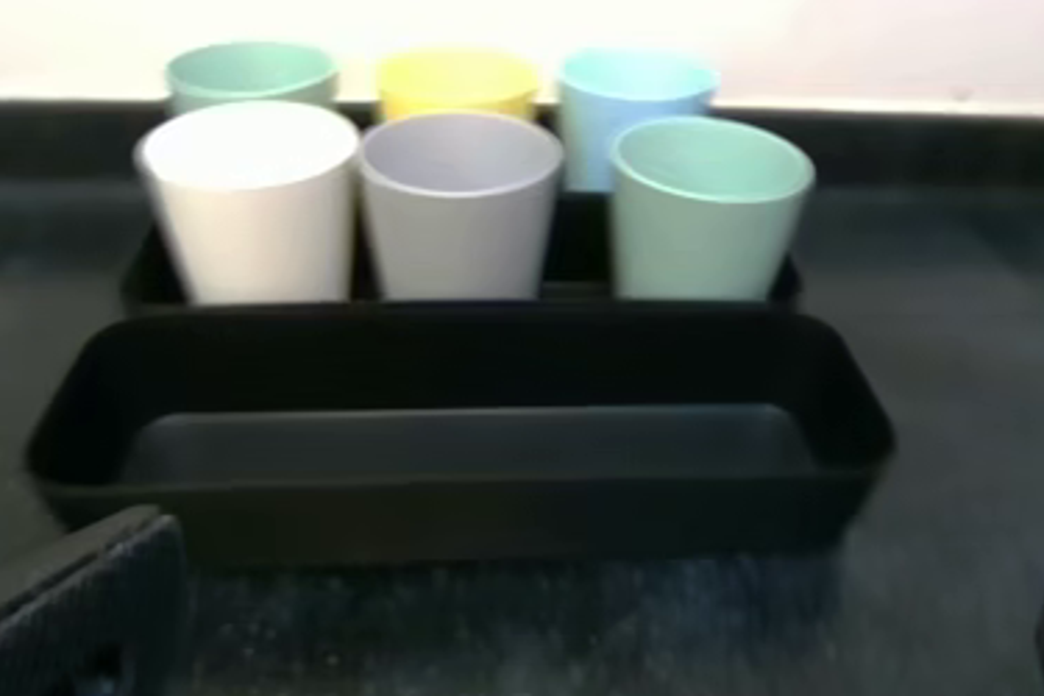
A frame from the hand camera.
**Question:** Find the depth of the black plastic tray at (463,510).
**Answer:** 264 mm.

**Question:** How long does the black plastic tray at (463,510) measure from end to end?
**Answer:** 258 mm.

